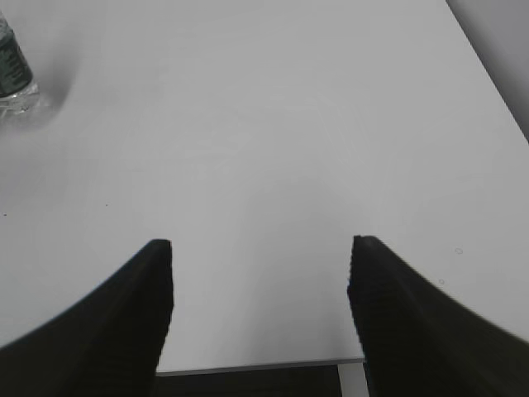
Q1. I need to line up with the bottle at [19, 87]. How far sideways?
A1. Just about 260 millimetres left.

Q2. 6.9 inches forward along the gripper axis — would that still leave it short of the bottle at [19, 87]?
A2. yes

